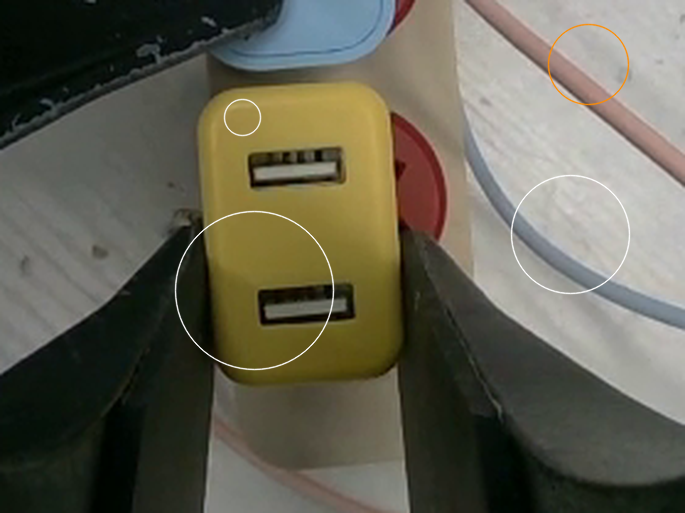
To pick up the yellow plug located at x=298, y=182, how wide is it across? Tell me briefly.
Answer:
Something like 1.0 in.
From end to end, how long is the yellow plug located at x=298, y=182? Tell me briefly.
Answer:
close to 1.5 in
